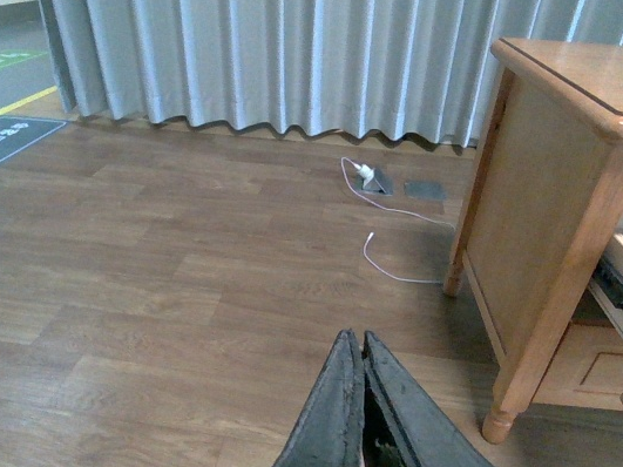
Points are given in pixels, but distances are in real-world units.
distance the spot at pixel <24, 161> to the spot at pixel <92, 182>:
31cm.
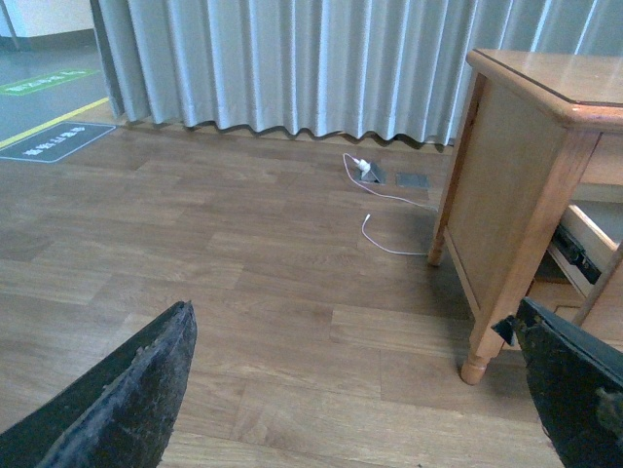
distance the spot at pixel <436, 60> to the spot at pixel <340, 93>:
41cm.
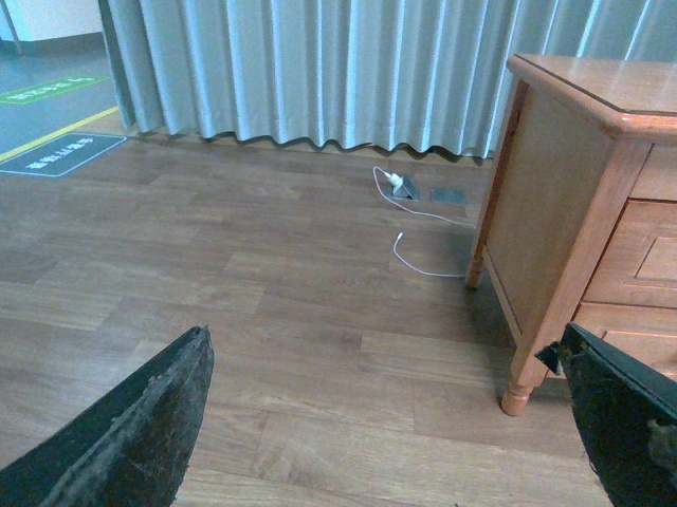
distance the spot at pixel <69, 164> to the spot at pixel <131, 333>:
106cm.
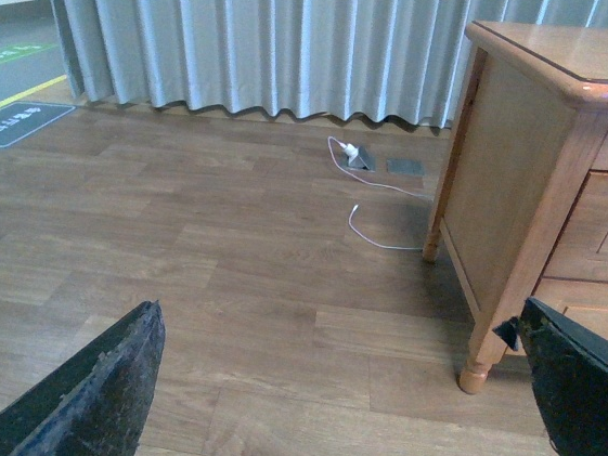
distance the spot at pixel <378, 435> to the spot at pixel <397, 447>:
3cm.
